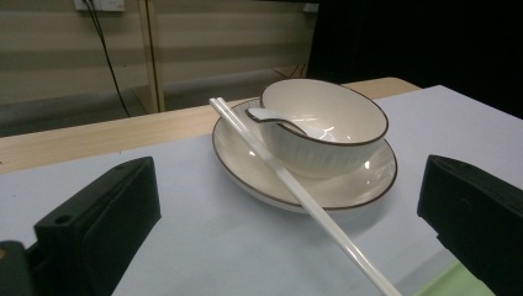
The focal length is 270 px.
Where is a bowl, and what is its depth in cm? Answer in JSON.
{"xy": [322, 106], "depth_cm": 28.0}
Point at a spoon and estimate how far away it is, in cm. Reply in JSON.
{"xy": [264, 115], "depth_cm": 18.7}
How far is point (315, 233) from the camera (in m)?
0.217
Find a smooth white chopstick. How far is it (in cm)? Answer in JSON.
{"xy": [273, 163], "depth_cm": 22.4}
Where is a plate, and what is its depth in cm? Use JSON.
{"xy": [342, 193], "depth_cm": 24.6}
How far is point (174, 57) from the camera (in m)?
1.370
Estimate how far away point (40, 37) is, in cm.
101.2
